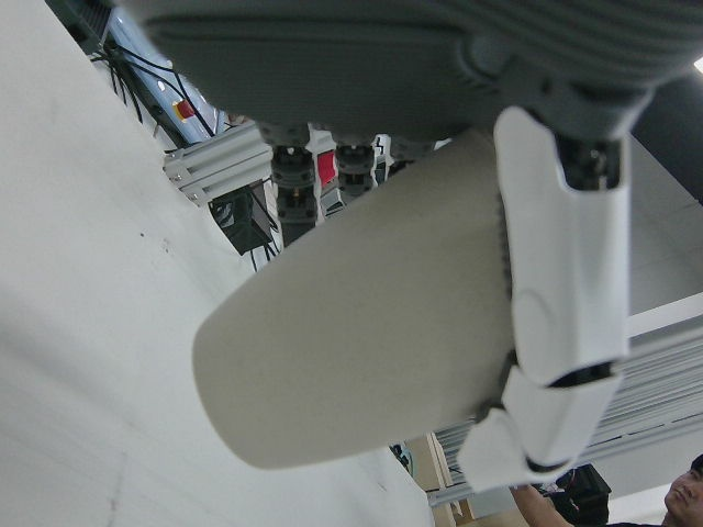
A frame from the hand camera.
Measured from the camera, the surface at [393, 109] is 9.1 centimetres away.
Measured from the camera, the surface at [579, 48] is 6.0 centimetres away.
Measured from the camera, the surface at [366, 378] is 11.3 centimetres away.
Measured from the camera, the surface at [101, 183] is 47.5 centimetres away.
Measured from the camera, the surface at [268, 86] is 8.7 centimetres away.
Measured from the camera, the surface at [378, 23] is 7.3 centimetres away.
